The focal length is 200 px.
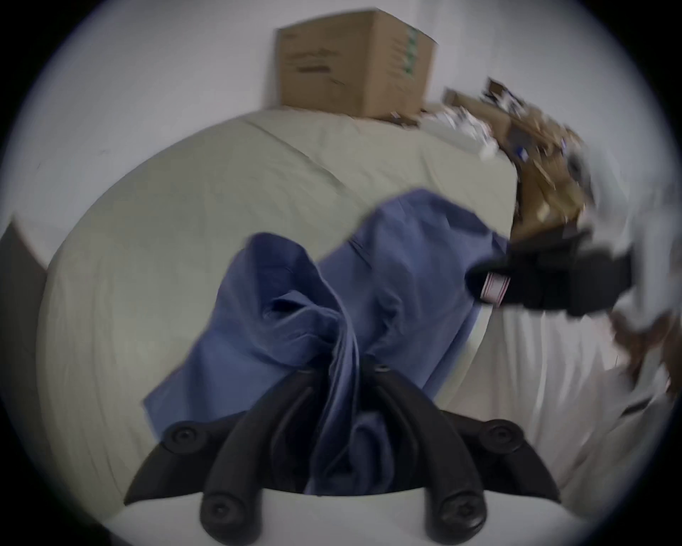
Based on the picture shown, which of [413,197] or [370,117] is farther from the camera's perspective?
[370,117]

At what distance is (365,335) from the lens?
0.156 metres

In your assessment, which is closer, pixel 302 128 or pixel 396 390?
pixel 396 390

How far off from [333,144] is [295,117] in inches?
14.18

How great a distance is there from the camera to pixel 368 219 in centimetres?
25.2

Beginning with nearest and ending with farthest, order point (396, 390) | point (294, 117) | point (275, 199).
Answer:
point (396, 390) < point (275, 199) < point (294, 117)

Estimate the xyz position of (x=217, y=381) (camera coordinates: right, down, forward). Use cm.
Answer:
(-10.2, 8.9, 13.1)

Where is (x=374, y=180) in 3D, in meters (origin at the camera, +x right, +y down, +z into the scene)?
(0.059, -0.166, 0.329)

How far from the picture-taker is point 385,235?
8.49 inches

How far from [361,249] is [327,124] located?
0.565 m

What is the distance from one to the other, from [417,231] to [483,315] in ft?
0.415

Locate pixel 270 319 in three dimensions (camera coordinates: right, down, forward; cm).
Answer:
(-6.0, 3.8, 16.1)

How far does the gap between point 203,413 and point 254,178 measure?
360 mm

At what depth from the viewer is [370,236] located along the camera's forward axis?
0.223 metres

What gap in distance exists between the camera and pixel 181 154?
449mm

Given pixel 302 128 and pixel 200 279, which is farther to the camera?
pixel 302 128

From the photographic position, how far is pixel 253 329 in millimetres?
152

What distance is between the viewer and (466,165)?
0.440 metres

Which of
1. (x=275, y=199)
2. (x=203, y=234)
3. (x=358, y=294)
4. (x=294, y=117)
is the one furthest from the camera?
(x=294, y=117)

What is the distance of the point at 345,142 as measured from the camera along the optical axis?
43.5 cm

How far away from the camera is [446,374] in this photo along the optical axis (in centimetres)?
14.1

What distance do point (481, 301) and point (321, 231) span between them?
0.631ft

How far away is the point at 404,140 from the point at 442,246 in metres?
0.456
